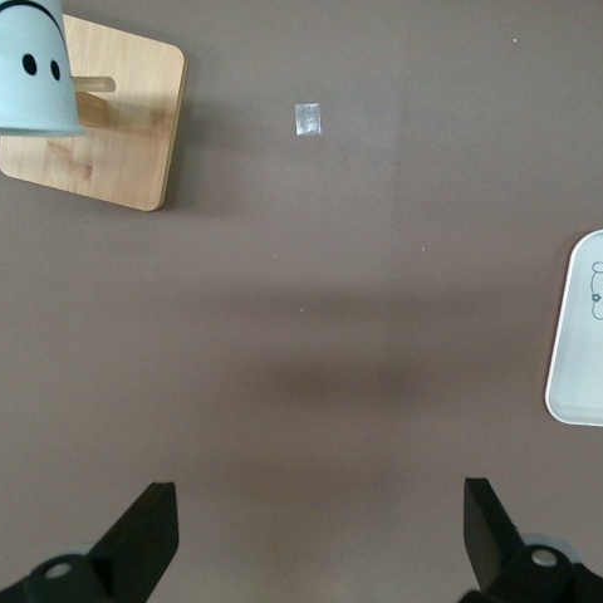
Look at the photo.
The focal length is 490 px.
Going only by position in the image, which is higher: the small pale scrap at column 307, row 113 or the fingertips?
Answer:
the small pale scrap at column 307, row 113
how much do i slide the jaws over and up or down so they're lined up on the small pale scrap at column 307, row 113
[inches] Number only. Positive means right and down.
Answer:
-1.5, -8.9
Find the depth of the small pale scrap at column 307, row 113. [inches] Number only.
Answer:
18.9
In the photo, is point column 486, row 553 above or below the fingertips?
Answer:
below
